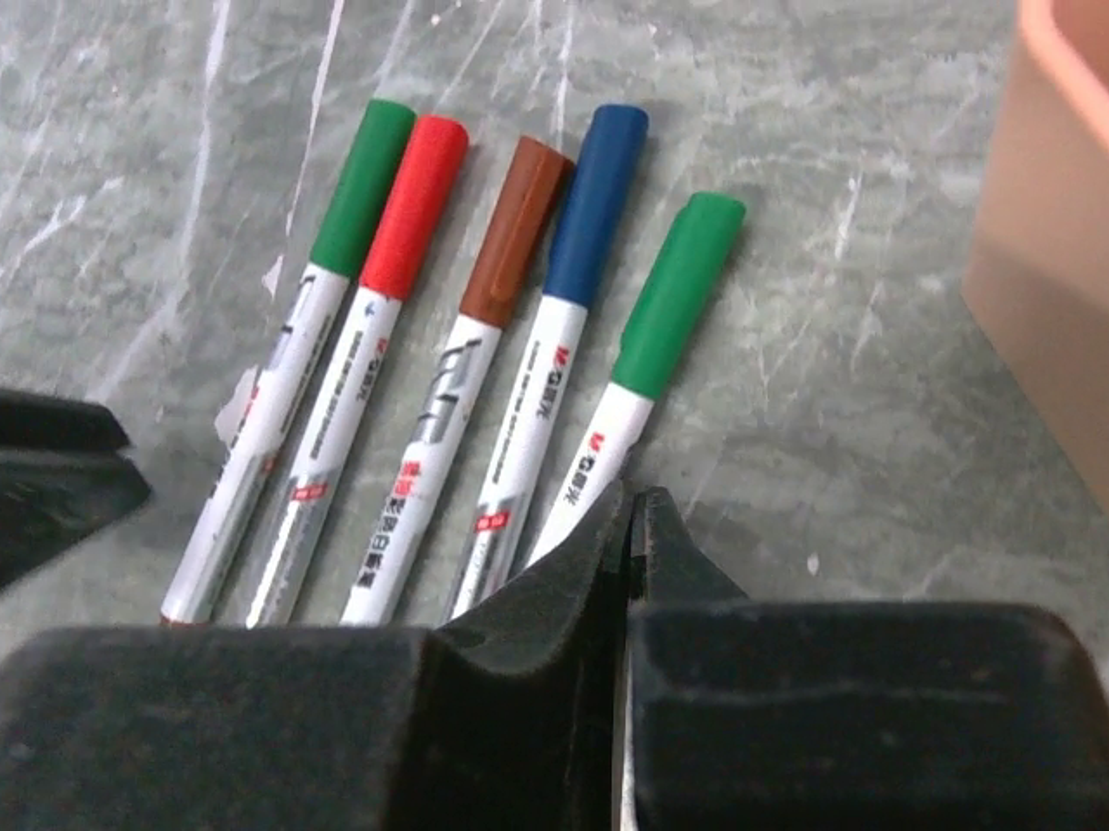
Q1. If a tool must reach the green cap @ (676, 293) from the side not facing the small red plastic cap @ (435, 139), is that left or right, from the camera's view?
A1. Right.

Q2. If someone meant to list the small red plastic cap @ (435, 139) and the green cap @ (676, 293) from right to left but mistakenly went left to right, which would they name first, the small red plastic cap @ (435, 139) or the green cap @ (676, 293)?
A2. The small red plastic cap.

